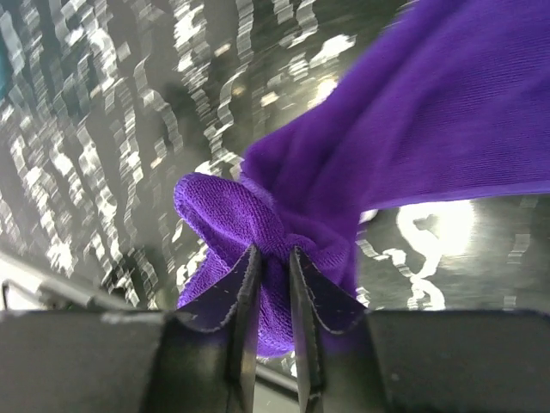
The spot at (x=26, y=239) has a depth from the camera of fifty-two centimetres.
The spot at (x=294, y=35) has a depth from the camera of twenty-one centimetres.
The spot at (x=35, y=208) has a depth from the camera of forty-seven centimetres.
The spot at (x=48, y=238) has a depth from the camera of forty-nine centimetres.
